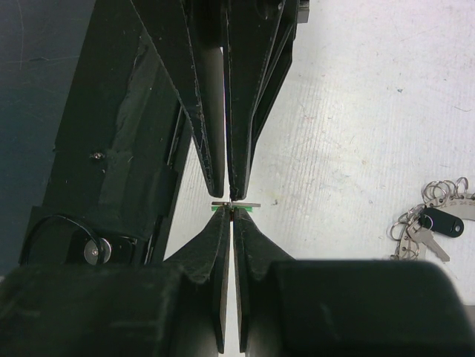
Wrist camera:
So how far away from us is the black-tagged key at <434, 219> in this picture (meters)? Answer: approximately 0.298 m
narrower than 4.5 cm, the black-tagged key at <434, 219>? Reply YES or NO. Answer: YES
